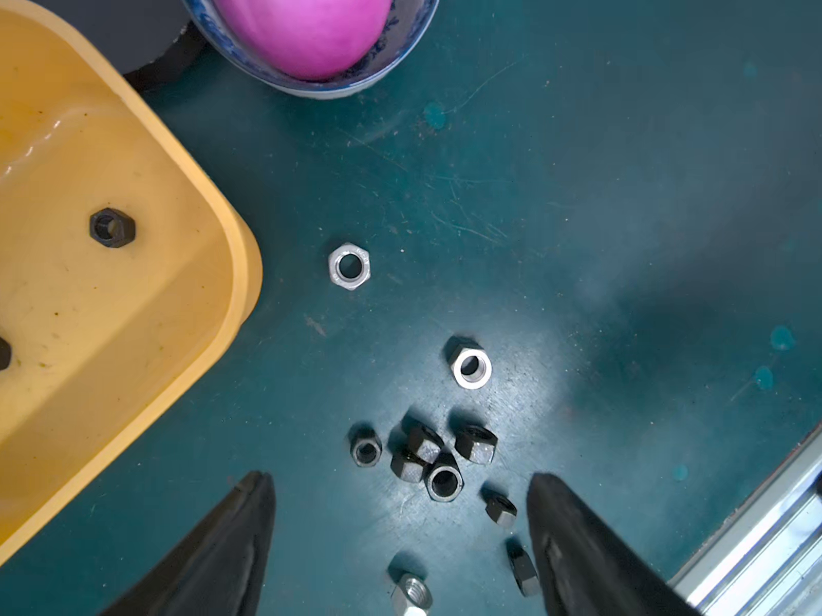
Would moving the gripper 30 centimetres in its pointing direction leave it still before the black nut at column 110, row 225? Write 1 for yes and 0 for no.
0
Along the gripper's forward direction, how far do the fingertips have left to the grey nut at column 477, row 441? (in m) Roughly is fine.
0.08 metres
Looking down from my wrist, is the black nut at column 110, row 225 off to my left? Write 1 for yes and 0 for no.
1
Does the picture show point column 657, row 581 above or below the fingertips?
Below
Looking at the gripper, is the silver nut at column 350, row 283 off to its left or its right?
Left
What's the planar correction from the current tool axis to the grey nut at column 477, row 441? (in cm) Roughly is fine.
Right 4 centimetres and down 7 centimetres
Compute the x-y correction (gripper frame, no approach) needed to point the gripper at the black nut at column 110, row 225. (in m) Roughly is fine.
Left 0.16 metres and up 0.04 metres
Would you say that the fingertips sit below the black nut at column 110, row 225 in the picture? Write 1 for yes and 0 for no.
1
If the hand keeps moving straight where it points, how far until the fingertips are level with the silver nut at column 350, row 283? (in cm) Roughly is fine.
12 centimetres
